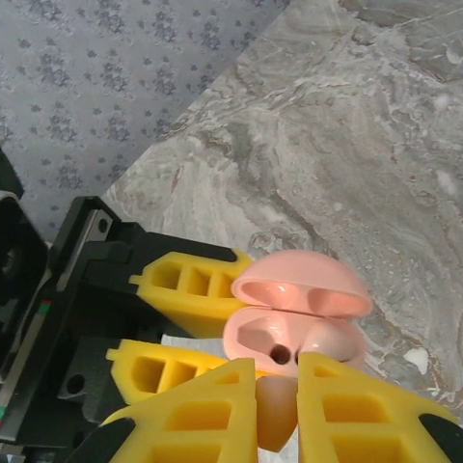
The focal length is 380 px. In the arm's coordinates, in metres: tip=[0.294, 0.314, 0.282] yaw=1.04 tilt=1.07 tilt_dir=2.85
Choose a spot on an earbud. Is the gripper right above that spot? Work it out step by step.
Earbud: at (326, 340)
Spot straight below the gripper: (275, 374)
Offset right in the image ≈ 0.006 m
Offset up in the image ≈ 0.015 m
Image right, in the arm's axes = (cos(yaw), sin(yaw)) = (cos(1.04), sin(1.04)) = (0.506, 0.862)
Image up, in the arm's axes = (-sin(yaw), cos(yaw)) = (-0.862, 0.506)
Move = offset right × image right + offset up × image up = 0.006 × (0.506, 0.862) + 0.015 × (-0.862, 0.506) = (-0.010, 0.013) m
Goal = tip + move = (0.294, 0.314) + (-0.010, 0.013) = (0.284, 0.327) m
Length of the move = √((-0.010)² + 0.013²) = 0.016 m
Lined up (within 0.02 m)? 0.016 < 0.02, so yes
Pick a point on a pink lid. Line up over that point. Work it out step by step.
Pink lid: at (292, 280)
Spot straight below the gripper: (275, 374)
Offset right in the image ≈ 0.001 m
Offset up in the image ≈ 0.032 m
Image right, in the arm's axes = (cos(yaw), sin(yaw)) = (cos(1.04), sin(1.04)) = (0.506, 0.862)
Image up, in the arm's axes = (-sin(yaw), cos(yaw)) = (-0.862, 0.506)
Move = offset right × image right + offset up × image up = 0.001 × (0.506, 0.862) + 0.032 × (-0.862, 0.506) = (-0.027, 0.017) m
Goal = tip + move = (0.294, 0.314) + (-0.027, 0.017) = (0.267, 0.331) m
Length of the move = √((-0.027)² + 0.017²) = 0.032 m
Already lined up (within 0.02 m)? 0.032 ≥ 0.02, so no
